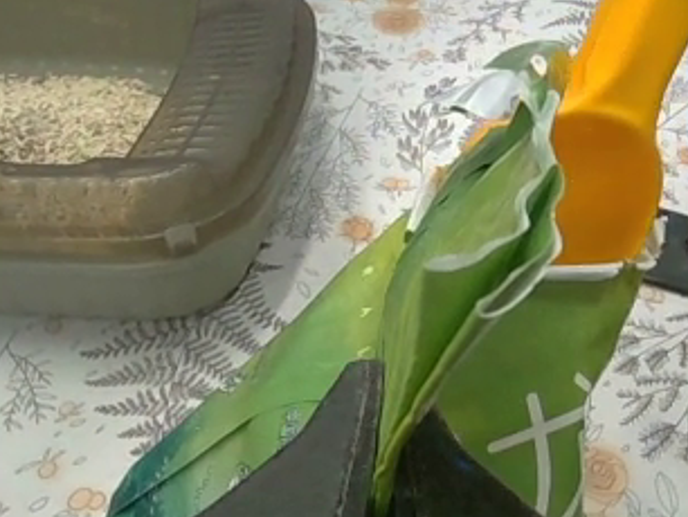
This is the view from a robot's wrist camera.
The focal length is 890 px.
The spot at column 86, row 142 sits deeper in the scene than the spot at column 664, row 41, by 32 centimeters.
Looking at the spot at column 421, row 443 and the spot at column 279, row 207, the camera sits closer to the spot at column 421, row 443.
The image puts the spot at column 329, row 135 at a depth of 58 centimeters.
In camera coordinates, the spot at column 239, row 268 has a depth of 46 centimeters.
The spot at column 410, row 493 appears at a camera distance of 9 centimeters.
distance from the spot at column 239, row 268 to the spot at column 86, row 142 is roughly 16 centimeters
The Euclidean distance from the spot at column 421, row 443 to the spot at column 279, row 207 measures 43 centimeters.
